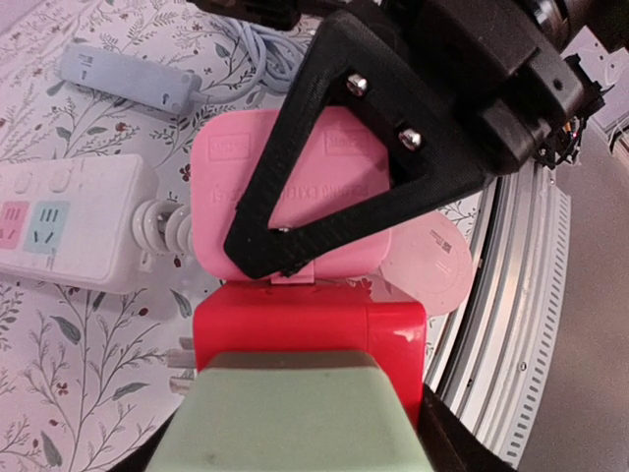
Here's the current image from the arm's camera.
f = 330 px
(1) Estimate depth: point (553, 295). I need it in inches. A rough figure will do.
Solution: 13
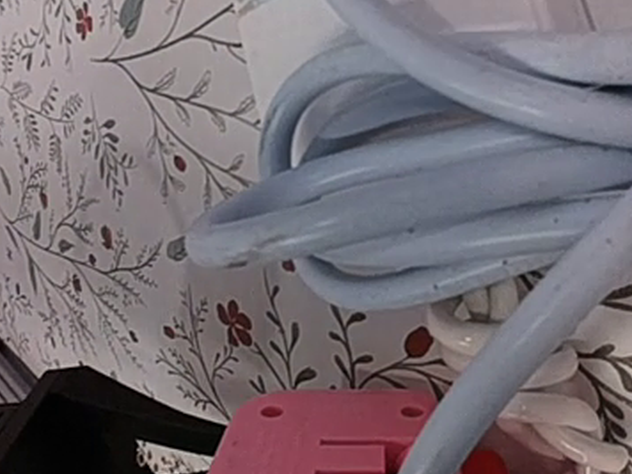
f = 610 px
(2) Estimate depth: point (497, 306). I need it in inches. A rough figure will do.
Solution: 5
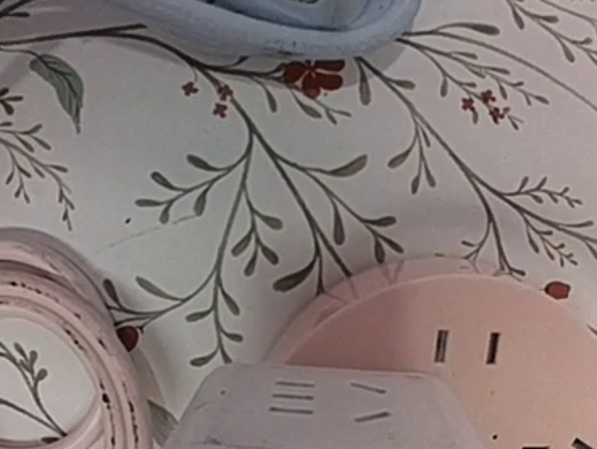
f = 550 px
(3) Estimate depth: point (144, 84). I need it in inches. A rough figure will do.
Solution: 6
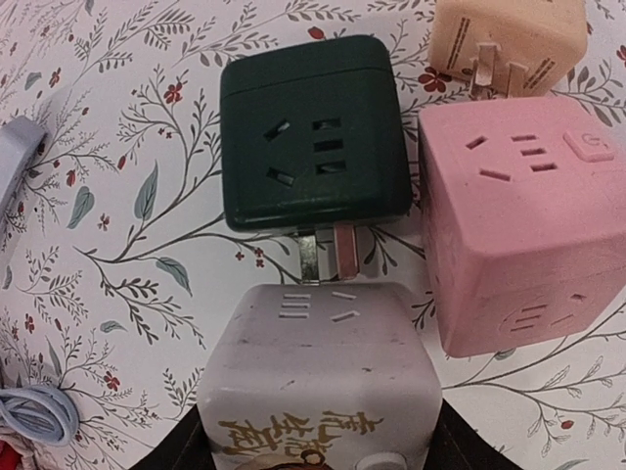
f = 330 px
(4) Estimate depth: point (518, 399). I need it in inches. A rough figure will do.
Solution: 5
